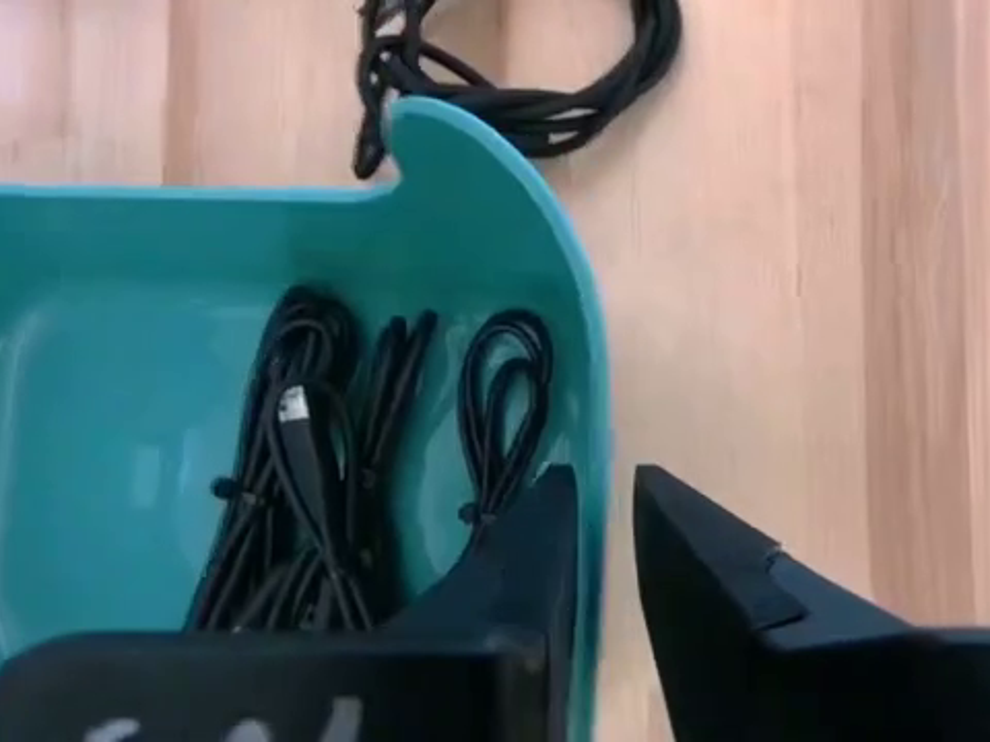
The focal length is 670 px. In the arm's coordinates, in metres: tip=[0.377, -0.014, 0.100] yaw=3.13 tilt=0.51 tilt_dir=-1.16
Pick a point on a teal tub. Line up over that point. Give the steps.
Teal tub: pixel (83, 295)
Where the gripper would land: (654, 467)
Offset right in the image ≈ -0.207 m
Offset up in the image ≈ 0.061 m
Image right, in the arm's axes = (cos(yaw), sin(yaw)) = (cos(3.13), sin(3.13)) = (-1.000, 0.012)
Image up, in the arm's axes = (-sin(yaw), cos(yaw)) = (-0.012, -1.000)
Move = offset right × image right + offset up × image up = -0.207 × (-1.000, 0.012) + 0.061 × (-0.012, -1.000) = (0.206, -0.063) m
Target = tip + move = (0.377, -0.014) + (0.206, -0.063) = (0.583, -0.077) m
Distance to move = √(0.206² + (-0.063)²) = 0.215 m
Lined up to begin with (within 0.02 m)? 0.215 ≥ 0.02, so no
